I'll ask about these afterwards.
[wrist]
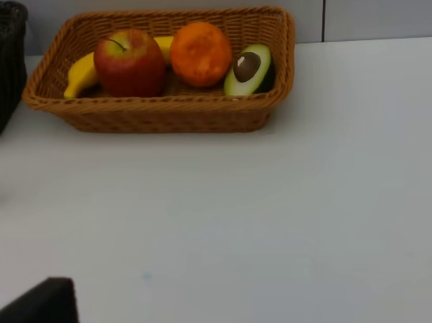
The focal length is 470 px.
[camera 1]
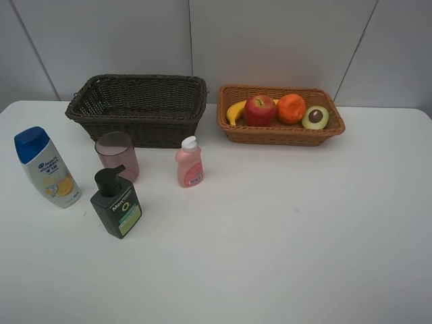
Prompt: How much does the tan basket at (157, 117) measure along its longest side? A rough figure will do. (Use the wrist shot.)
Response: The span of the tan basket at (157, 117) along its longest direction is 0.29 m.

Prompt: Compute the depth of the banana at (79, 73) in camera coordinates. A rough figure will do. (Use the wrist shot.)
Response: The range from the camera to the banana at (79, 73) is 0.56 m.

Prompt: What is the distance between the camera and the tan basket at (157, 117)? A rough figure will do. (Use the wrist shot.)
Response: The tan basket at (157, 117) is at a depth of 0.52 m.

